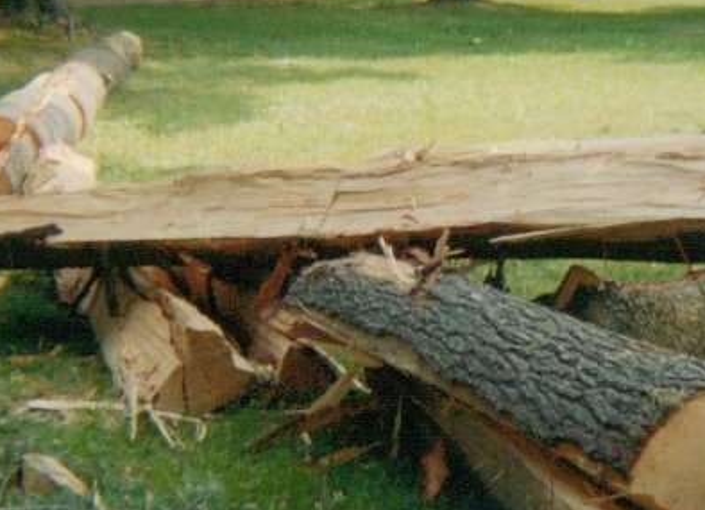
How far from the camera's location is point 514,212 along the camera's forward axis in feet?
15.7

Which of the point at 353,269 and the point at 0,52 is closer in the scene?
the point at 353,269

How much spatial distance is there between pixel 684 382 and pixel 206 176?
2766mm

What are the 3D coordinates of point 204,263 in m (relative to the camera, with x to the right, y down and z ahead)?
(-0.62, 0.04, 5.24)

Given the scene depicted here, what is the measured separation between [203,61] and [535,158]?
1149cm

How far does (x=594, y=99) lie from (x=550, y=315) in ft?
29.2

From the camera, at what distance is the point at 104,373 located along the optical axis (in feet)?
17.1

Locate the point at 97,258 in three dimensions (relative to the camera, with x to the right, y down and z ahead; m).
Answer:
(-1.09, 0.01, 5.27)

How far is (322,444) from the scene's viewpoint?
4.46 meters

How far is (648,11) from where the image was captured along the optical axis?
25.6 m

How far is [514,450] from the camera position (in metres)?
3.72

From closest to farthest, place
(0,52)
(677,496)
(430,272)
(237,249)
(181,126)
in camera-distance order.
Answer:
(677,496), (430,272), (237,249), (181,126), (0,52)

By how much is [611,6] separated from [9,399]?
24124 millimetres

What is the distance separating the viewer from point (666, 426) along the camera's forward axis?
3286 millimetres

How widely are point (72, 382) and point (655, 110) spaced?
7856 millimetres

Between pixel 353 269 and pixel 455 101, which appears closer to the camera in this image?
pixel 353 269

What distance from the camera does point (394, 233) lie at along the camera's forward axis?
15.8 ft

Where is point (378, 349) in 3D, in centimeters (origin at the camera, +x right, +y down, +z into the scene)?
(8, 31, 405)

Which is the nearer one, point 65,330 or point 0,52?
point 65,330

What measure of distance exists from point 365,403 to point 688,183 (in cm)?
145

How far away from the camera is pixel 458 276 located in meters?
4.33

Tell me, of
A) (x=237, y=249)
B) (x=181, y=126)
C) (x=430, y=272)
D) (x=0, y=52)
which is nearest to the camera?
(x=430, y=272)

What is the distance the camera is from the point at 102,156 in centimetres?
932
